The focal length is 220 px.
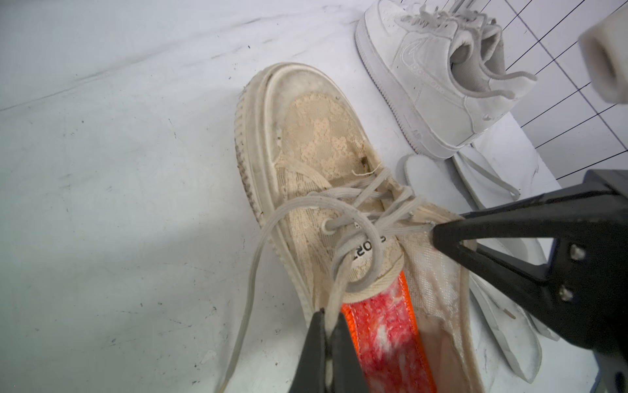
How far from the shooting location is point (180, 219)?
0.557ft

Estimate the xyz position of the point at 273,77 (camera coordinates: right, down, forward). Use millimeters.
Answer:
(-29, -69, 135)

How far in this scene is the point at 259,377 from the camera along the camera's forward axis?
153 mm

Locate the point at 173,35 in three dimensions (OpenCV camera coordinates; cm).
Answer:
(-15.4, -15.7, 22.9)

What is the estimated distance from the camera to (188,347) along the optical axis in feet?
0.475

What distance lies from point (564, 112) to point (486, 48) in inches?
14.16

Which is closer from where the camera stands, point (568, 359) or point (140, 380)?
point (140, 380)

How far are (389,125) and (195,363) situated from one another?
31.7cm

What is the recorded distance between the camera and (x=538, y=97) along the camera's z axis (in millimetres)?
516

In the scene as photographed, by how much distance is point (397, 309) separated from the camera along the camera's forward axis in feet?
0.491

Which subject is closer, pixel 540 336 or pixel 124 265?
pixel 124 265

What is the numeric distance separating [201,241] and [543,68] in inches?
29.32

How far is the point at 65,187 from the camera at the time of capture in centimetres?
15.0

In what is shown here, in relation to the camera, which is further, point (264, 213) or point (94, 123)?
point (94, 123)

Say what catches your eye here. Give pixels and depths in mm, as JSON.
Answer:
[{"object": "orange insole", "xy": [383, 327], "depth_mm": 142}, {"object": "beige shoe", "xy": [305, 136], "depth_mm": 150}]

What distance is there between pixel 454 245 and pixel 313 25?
34.7 cm

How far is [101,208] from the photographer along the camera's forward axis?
15.4cm

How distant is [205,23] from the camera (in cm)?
25.1
